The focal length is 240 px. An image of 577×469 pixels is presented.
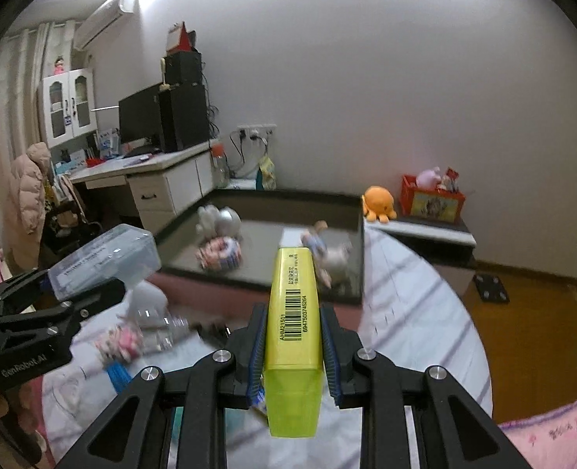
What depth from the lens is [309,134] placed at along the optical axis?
4.025ft

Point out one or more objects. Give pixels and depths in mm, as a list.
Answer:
- red crate (430, 199): 1006 mm
- tray (257, 196): 421 mm
- orange plush (377, 203): 1025 mm
- yellow highlighter (294, 327): 99 mm

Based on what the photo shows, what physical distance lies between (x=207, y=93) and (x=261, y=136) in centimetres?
45.6

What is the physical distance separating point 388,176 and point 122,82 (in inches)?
82.80

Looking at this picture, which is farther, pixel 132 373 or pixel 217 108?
pixel 217 108

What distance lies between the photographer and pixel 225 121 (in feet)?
4.287

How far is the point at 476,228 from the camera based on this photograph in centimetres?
116.7

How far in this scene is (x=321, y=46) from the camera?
0.949m

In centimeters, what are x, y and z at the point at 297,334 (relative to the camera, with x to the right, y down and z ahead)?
(0.4, 4.2, 9.6)

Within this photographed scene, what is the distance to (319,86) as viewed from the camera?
3.524 ft

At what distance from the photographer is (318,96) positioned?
110.5cm

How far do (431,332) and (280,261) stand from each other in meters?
0.193

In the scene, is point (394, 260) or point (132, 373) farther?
point (394, 260)

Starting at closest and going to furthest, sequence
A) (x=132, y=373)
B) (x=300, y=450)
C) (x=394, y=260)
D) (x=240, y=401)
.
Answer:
(x=240, y=401) < (x=300, y=450) < (x=132, y=373) < (x=394, y=260)

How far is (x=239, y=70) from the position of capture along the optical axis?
1116 mm

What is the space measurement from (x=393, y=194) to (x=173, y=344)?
4.292 ft

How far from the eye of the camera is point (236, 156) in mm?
1391

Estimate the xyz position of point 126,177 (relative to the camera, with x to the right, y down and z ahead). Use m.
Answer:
(-0.851, -0.316, 1.034)
